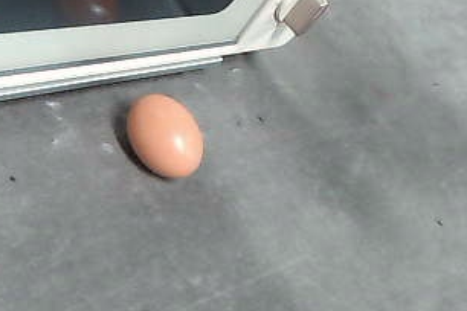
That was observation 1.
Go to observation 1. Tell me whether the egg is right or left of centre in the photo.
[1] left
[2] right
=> [1]
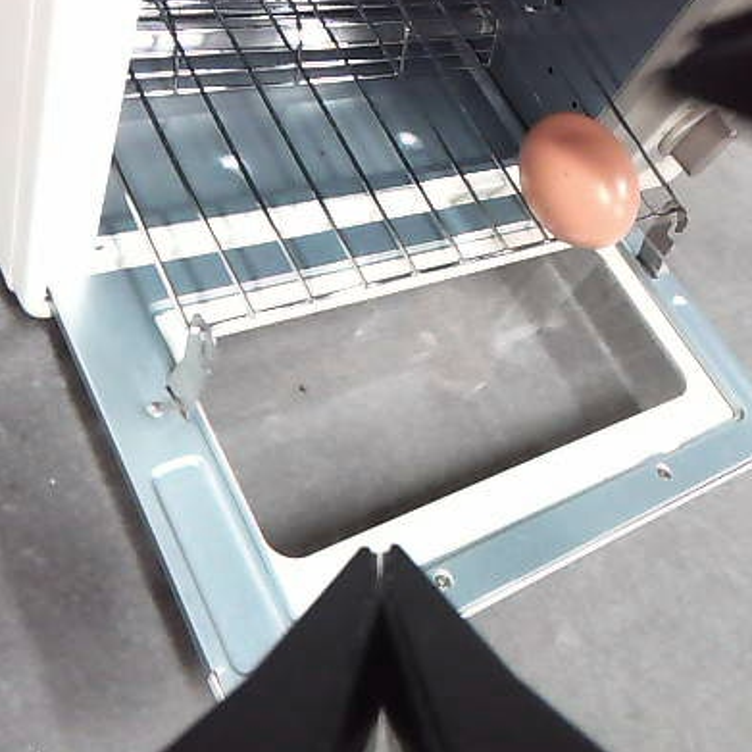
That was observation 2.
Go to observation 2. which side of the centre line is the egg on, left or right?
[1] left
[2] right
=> [2]
